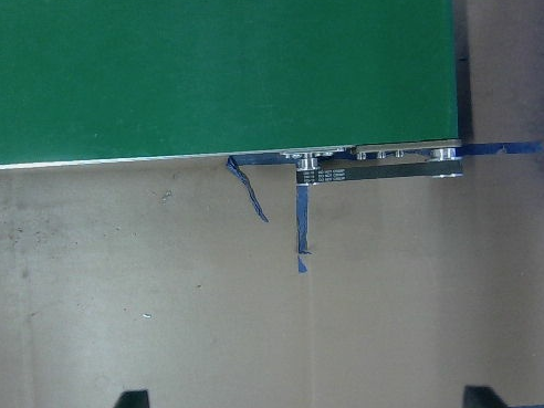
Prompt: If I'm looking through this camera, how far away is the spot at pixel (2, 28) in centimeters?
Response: 37.2 cm

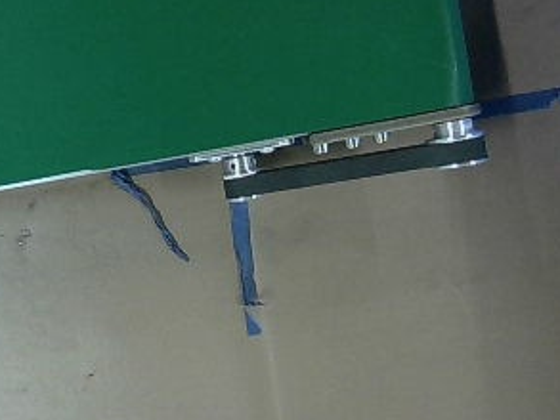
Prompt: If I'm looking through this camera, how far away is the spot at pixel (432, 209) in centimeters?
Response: 49.3 cm

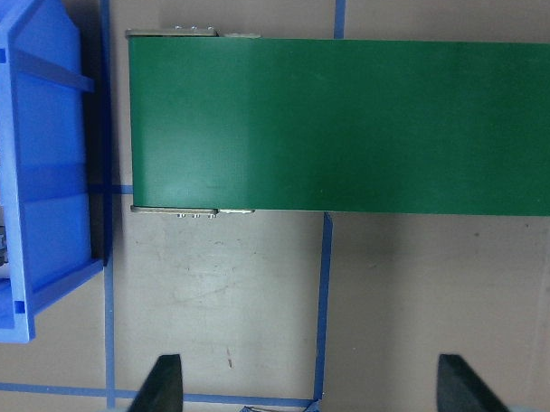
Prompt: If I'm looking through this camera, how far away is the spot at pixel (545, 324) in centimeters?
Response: 45.7 cm

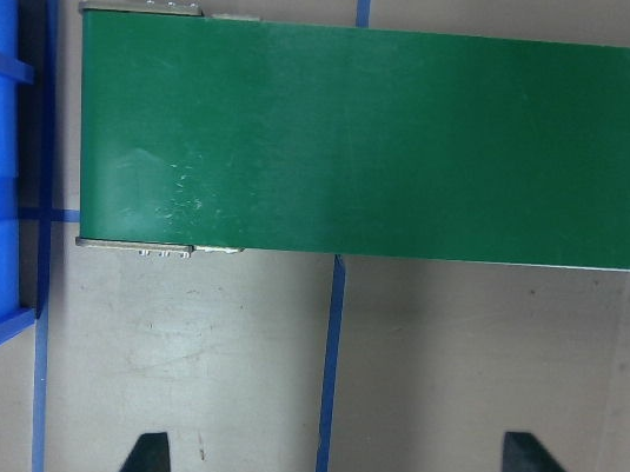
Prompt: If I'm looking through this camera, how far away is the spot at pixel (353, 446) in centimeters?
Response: 46.1 cm

